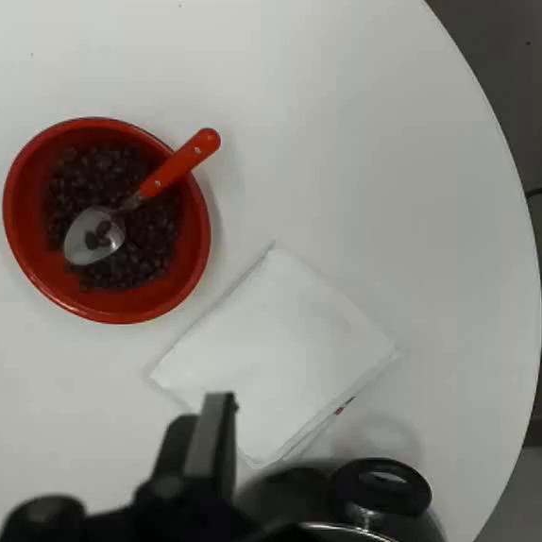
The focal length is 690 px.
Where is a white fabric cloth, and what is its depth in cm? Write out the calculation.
Position in the image: (284, 346)
Endpoints: (216, 304), (329, 417)
Apparent span = sqrt((329 - 216)^2 + (417 - 304)^2) = 160 px
Actual span: about 14.8 cm
Distance = focal length * actual span / apparent span = 690 * 14.8 / 160 = 63.8 cm
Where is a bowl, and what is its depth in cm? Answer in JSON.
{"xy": [133, 305], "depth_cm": 56.6}
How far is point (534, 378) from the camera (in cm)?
60.7
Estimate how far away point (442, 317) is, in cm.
59.4
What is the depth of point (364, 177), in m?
0.549
